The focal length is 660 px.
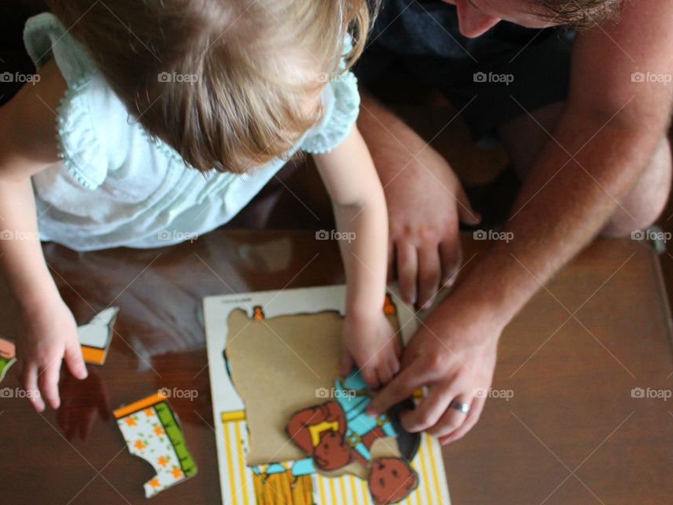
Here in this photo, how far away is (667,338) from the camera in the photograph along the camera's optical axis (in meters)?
0.94

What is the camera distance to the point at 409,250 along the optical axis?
950 millimetres

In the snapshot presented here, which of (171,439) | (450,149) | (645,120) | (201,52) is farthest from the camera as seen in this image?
(450,149)

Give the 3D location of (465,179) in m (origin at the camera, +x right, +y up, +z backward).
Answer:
(0.25, 0.14, -1.31)

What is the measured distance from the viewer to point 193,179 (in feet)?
2.82

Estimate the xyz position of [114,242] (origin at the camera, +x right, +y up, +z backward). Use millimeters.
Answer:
(-305, 14, -904)

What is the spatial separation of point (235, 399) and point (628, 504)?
1.69 feet

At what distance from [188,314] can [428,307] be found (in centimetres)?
33

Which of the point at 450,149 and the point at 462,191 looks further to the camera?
the point at 450,149

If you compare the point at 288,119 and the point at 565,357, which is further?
the point at 565,357

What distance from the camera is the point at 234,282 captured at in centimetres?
89

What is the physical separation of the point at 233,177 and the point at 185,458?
1.18 feet

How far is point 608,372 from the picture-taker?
909mm

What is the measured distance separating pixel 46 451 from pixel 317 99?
1.72ft

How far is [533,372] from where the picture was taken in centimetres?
89

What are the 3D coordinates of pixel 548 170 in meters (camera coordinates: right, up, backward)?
(0.32, 0.12, -1.02)

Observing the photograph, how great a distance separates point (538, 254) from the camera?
944mm

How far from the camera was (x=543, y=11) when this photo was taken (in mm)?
672

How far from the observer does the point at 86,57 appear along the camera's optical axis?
0.69 m

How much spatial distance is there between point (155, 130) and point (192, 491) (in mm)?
430

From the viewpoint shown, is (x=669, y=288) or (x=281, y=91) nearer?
(x=281, y=91)

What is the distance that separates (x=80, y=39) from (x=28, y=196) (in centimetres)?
28

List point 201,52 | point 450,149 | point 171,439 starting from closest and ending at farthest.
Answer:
1. point 201,52
2. point 171,439
3. point 450,149
